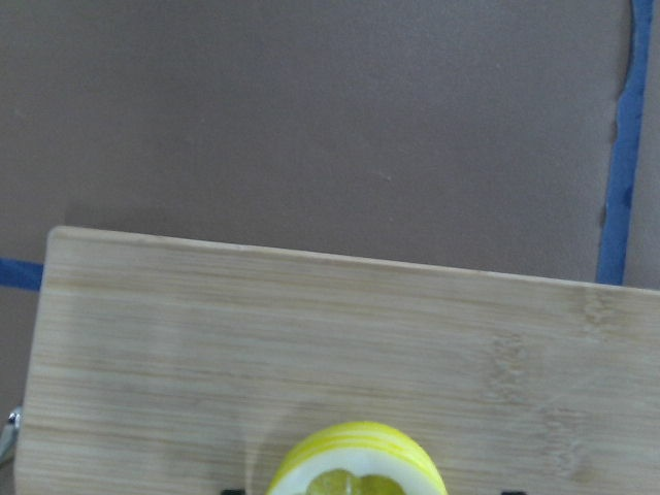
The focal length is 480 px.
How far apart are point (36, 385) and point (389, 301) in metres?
0.119

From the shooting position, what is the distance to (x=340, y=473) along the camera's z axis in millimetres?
132

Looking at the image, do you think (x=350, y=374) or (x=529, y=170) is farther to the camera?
(x=529, y=170)

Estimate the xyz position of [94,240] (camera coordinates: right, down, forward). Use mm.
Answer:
(-79, -2, 159)

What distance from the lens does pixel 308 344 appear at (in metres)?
0.157

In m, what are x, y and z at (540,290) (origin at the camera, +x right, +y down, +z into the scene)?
(0.070, 0.015, 0.160)

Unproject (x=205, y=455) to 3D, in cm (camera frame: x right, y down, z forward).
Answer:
(-4.1, 6.8, 15.5)

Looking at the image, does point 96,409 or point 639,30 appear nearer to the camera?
point 96,409

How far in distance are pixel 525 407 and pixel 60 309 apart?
0.157 metres

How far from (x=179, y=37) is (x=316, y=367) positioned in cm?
13.4

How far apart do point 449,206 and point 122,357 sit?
0.414 feet

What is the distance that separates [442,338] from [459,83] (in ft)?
0.320

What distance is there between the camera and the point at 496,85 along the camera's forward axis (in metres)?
0.183

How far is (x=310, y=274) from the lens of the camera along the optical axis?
15.9 cm

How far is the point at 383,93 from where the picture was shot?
0.183 m

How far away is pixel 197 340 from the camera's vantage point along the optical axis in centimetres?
15.7

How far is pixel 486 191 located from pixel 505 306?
46mm

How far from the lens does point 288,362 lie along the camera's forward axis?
0.157 m

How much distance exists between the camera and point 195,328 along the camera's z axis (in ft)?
0.516

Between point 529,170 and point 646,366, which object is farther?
point 529,170

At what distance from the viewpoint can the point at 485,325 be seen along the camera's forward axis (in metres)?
0.159
